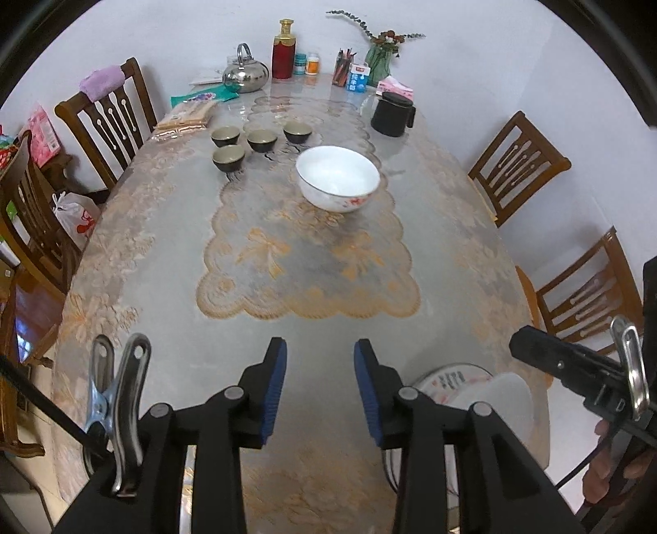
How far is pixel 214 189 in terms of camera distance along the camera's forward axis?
1.258 ft

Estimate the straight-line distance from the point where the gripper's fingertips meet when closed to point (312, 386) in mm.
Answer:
156

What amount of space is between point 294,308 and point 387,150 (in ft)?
1.43

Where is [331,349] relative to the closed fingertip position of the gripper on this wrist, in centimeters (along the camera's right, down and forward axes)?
(1.6, 4.6, 15.5)

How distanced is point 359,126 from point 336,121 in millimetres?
61

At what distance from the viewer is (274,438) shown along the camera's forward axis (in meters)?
0.23

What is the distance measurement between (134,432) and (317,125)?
2.105ft

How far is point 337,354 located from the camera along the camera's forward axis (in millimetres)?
284

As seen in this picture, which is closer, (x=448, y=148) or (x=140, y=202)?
(x=140, y=202)

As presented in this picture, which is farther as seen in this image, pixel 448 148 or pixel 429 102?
pixel 448 148

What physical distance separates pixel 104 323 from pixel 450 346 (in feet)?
1.59

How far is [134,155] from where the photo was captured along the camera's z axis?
2.412 ft

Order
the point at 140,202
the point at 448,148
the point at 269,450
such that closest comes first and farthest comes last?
1. the point at 269,450
2. the point at 140,202
3. the point at 448,148

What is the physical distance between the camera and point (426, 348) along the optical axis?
30.0 cm

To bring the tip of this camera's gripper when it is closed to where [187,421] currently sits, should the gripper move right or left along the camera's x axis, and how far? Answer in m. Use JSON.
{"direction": "left", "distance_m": 0.040}

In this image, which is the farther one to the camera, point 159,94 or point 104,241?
point 159,94

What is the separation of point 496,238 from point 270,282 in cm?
46.2

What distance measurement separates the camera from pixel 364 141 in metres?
0.52

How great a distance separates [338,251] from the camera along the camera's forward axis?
0.35 meters

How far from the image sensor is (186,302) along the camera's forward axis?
288 millimetres

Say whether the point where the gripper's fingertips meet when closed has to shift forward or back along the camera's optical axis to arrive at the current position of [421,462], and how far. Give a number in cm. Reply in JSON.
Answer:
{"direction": "back", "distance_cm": 8.2}

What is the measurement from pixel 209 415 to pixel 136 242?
0.37m

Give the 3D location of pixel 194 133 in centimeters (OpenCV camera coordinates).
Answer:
(-29.4, -34.9, 46.9)

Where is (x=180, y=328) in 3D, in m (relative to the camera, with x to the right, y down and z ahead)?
(-0.169, 0.059, 0.271)

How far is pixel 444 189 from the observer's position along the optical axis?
474mm

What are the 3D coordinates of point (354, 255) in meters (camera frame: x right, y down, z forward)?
(0.052, -0.036, 0.354)

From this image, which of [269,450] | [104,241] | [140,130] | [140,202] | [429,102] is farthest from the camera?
[429,102]
